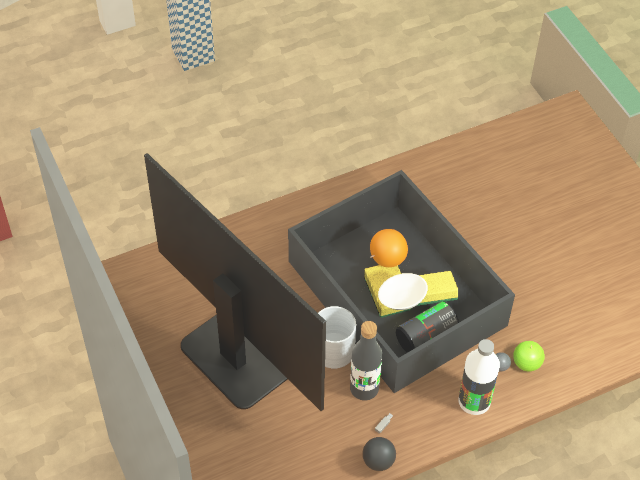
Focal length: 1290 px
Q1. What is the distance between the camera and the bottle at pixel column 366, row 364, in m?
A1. 2.5 meters

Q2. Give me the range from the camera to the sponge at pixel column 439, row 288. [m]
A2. 2.7 meters

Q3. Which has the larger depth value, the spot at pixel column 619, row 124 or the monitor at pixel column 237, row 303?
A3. the spot at pixel column 619, row 124

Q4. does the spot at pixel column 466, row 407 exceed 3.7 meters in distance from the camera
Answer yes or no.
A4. no

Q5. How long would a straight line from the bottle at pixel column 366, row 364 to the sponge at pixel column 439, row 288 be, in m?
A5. 0.3 meters

